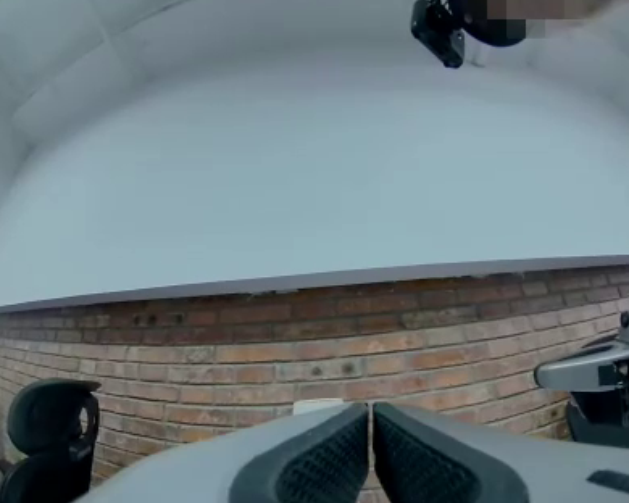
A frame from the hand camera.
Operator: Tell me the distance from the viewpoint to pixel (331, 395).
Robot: The camera is 58.2 centimetres from pixel (331, 395).
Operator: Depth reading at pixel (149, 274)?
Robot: Maybe 70.0 centimetres.
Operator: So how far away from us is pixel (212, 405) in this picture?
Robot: Somewhere near 62.2 centimetres.
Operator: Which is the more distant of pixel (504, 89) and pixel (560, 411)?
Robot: Pixel (504, 89).
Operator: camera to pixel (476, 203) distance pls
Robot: 62.9 centimetres.
